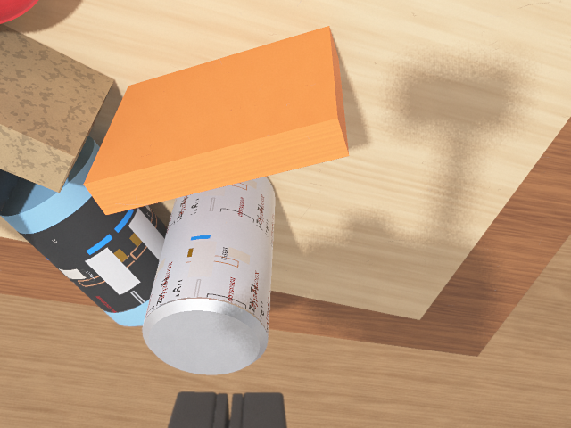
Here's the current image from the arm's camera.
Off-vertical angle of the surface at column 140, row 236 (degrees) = 22°
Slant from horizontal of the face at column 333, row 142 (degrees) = 0°
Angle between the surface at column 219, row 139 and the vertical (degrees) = 0°
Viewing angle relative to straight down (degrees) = 42°
